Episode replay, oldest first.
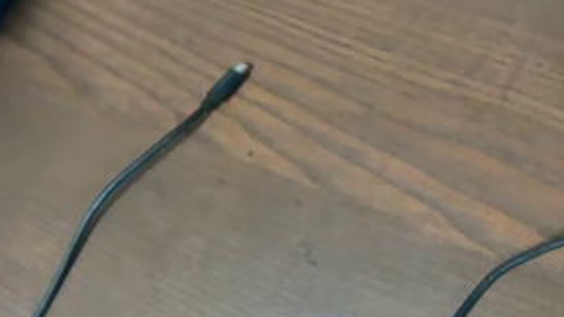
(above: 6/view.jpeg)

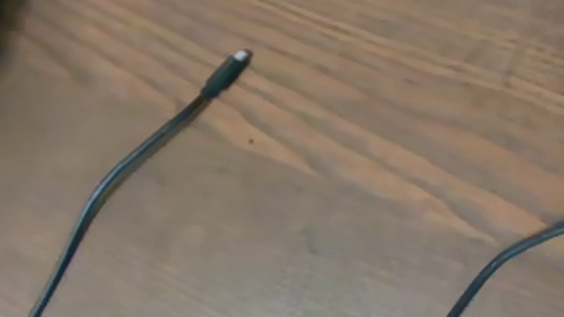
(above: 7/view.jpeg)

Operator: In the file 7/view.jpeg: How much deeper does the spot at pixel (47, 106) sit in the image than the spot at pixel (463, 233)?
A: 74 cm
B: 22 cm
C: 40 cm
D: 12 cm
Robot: D
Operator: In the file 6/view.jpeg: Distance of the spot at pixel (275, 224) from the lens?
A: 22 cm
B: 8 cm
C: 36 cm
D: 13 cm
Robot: C
